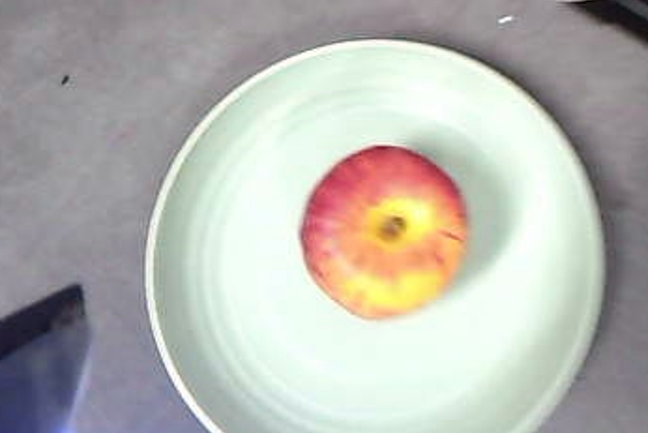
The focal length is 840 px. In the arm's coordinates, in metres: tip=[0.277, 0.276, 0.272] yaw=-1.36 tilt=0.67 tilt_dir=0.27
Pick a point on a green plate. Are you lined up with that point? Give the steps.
Green plate: at (341, 403)
Where the gripper would land if lowered vertically: (411, 370)
Error right in the image ≈ -0.031 m
Error up in the image ≈ -0.015 m
Image right, in the arm's axes = (cos(yaw), sin(yaw)) = (cos(-1.36), sin(-1.36)) = (0.209, -0.978)
Image up, in the arm's axes = (-sin(yaw), cos(yaw)) = (0.978, 0.209)
Move = error right * image right + error up * image up = -0.031 * (0.209, -0.978) + (-0.015) * (0.978, 0.209) = (-0.021, 0.027) m
Target = tip + move = (0.277, 0.276) + (-0.021, 0.027) = (0.256, 0.303) m
Distance to move = sqrt((-0.021)^2 + 0.027^2) = 0.034 m
Lined up (within 0.02 m)? 0.034 >= 0.02, so no
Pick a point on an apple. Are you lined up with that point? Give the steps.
Apple: at (386, 216)
Where the gripper would land if lowered vertically: (411, 370)
Error right in the image ≈ -0.009 m
Error up in the image ≈ 0.056 m
Image right, in the arm's axes = (cos(yaw), sin(yaw)) = (cos(-1.36), sin(-1.36)) = (0.209, -0.978)
Image up, in the arm's axes = (-sin(yaw), cos(yaw)) = (0.978, 0.209)
Move = error right * image right + error up * image up = -0.009 * (0.209, -0.978) + 0.056 * (0.978, 0.209) = (0.053, 0.021) m
Target = tip + move = (0.277, 0.276) + (0.053, 0.021) = (0.330, 0.297) m
Distance to move = sqrt(0.053^2 + 0.021^2) = 0.057 m
Lined up (within 0.02 m)? 0.057 >= 0.02, so no
